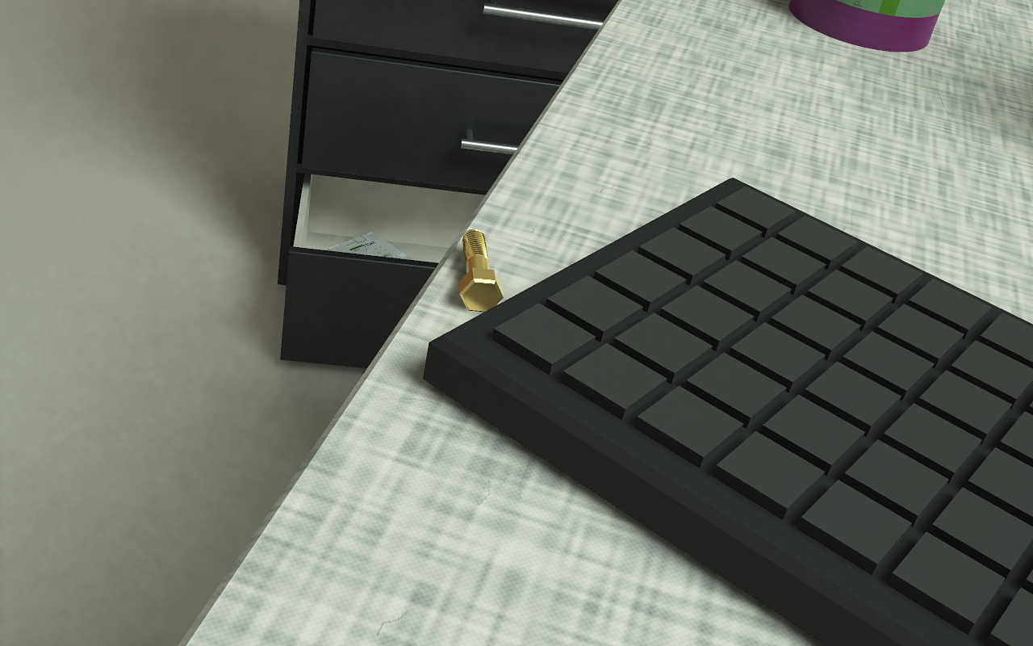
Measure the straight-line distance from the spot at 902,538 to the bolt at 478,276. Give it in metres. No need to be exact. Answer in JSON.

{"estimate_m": 0.11}

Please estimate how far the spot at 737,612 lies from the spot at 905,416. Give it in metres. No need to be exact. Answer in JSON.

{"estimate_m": 0.06}

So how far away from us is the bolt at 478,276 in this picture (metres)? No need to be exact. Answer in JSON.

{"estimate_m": 0.30}

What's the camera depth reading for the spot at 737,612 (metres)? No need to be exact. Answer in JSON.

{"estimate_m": 0.23}

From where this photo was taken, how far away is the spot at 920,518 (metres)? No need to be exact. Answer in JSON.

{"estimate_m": 0.24}

